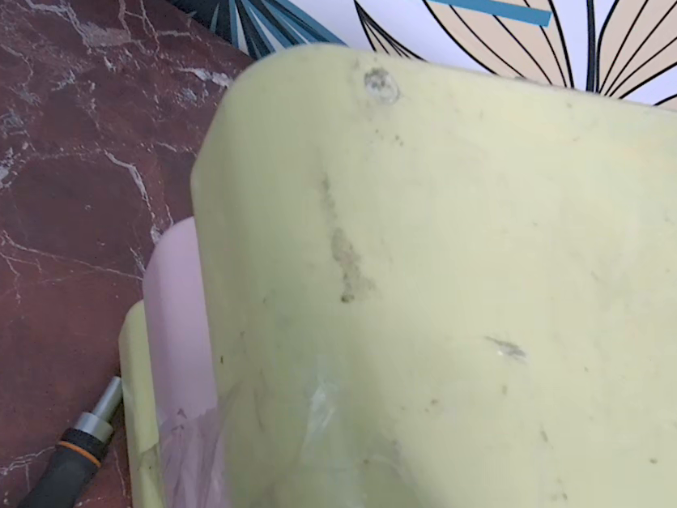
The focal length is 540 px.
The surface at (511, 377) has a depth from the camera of 12.3 cm.
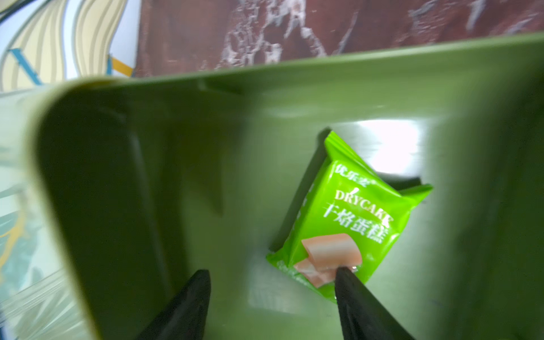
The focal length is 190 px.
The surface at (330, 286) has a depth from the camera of 9.9 cm.
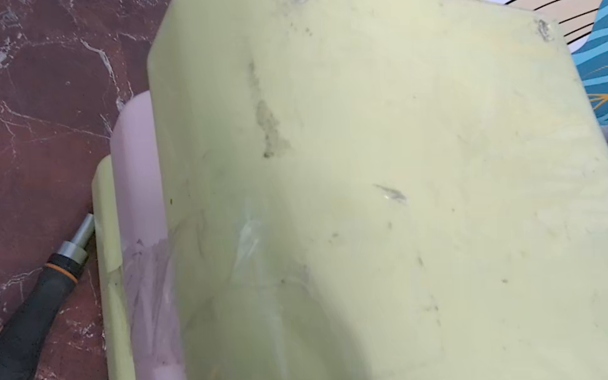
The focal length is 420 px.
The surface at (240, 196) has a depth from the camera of 10.8 cm.
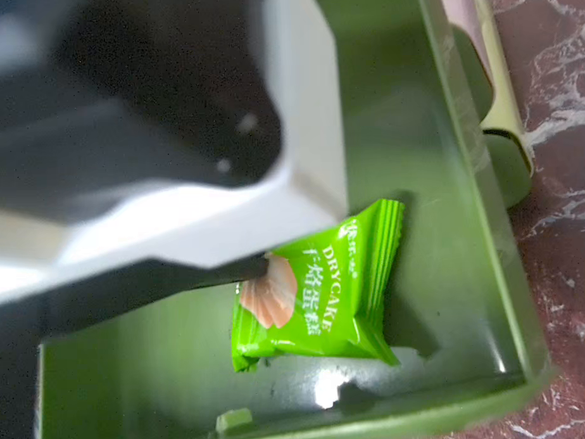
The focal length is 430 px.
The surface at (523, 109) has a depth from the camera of 28.5 cm.
